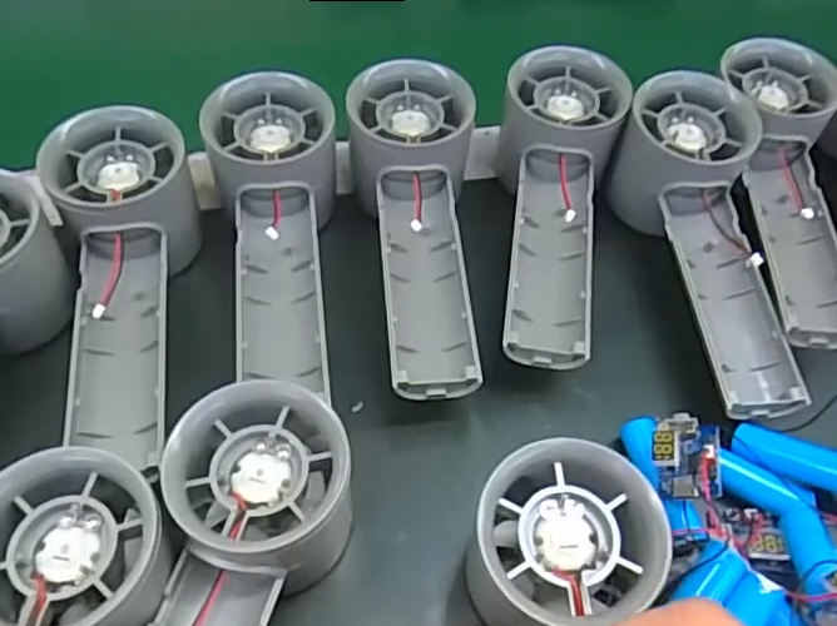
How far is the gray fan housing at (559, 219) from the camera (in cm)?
34.0
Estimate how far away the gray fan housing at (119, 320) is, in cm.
30.5
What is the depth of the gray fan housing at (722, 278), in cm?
33.0
